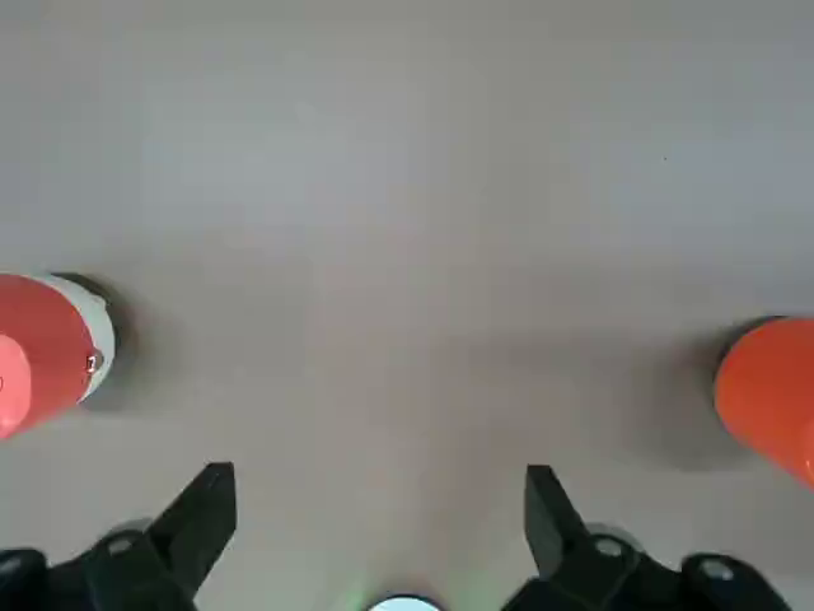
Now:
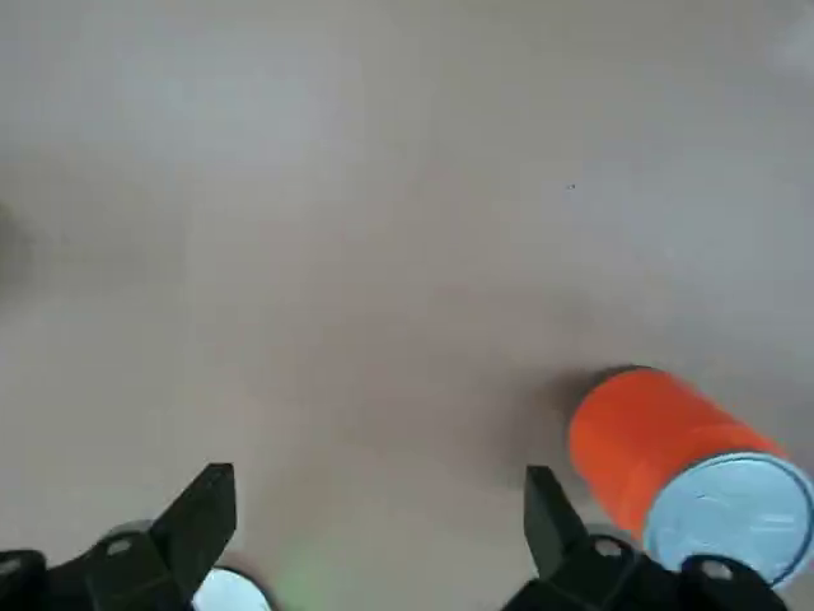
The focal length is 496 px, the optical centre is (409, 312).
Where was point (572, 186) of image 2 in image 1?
[659, 164]
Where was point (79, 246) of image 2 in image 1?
[222, 336]
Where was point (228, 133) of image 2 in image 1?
[331, 202]
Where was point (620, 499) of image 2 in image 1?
[805, 450]
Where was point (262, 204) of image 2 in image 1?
[374, 257]
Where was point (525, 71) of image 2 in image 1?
[588, 73]
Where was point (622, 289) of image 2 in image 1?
[732, 248]
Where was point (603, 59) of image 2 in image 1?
[659, 39]
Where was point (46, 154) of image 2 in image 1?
[180, 264]
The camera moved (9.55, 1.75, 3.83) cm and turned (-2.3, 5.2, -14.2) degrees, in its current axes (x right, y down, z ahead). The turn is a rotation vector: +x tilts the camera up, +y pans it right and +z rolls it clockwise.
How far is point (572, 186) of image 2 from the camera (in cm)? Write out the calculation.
Same point in image 1: (659, 164)
Lens distortion: small
With the camera's turn undone = (659, 164) rotated by (2.3, -5.2, 14.2) degrees = (637, 208)
Shift in x = 637 − 572 = 65 px
Pixels from centre = 637 − 409 = 228 px
Depth = (focal length × move right − pixels from centre × move ahead) / shift = (496 × 9.55 − 228 × 3.83) / 65 = (4736.8 − 873.24) / 65 = 3863.56 / 65 = 59.4 cm
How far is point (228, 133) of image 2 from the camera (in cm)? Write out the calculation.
Same point in image 1: (331, 202)
Lens distortion: small
With the camera's turn undone = (331, 202) rotated by (2.3, -5.2, 14.2) degrees = (316, 157)
Shift in x = 316 − 228 = 88 px
Pixels from centre = 316 − 409 = -93 px
Depth = (focal length × move right − pixels from centre × move ahead) / shift = (496 × 9.55 − (-93) × 3.83) / 88 = (4736.8 − (-356.19)) / 88 = 5092.99 / 88 = 57.9 cm
